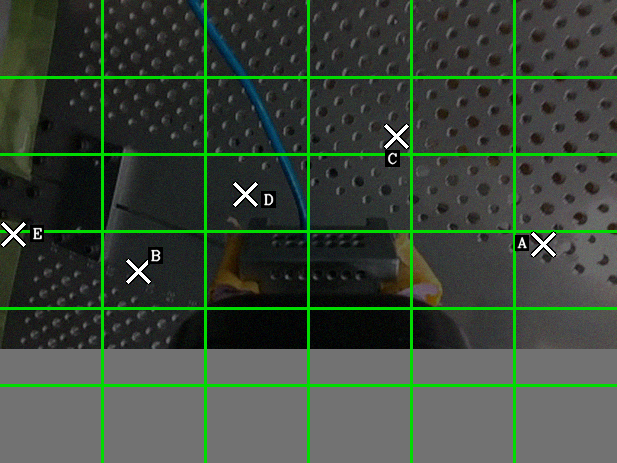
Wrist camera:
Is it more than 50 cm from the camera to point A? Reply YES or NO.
NO.

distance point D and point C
Around 12.1 cm.

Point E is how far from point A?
Around 43.1 cm.

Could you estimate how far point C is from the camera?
Around 30.2 cm.

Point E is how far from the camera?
Around 39.5 cm.

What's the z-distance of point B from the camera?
Around 36.4 cm.

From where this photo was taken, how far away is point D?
Around 33.5 cm.

